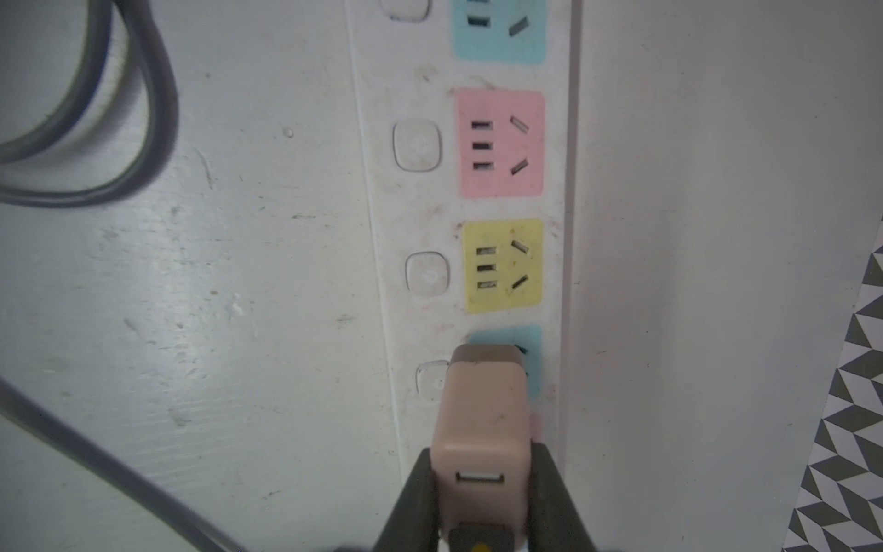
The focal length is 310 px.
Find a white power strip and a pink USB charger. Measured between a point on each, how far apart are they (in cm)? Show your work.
White power strip: pixel (416, 239), depth ≈ 12.0 cm
Pink USB charger: pixel (480, 406), depth ≈ 8.5 cm
Offset in the image plane ≈ 5.3 cm
Depth offset = 12.0 - 8.5 = 3.5 cm
Straight-line distance = √(offset in the image plane² + depth offset²) = √(5.3² + 3.5²) = 6.4 cm
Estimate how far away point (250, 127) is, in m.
0.120
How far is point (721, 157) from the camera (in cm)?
19.6
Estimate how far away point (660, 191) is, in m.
0.187
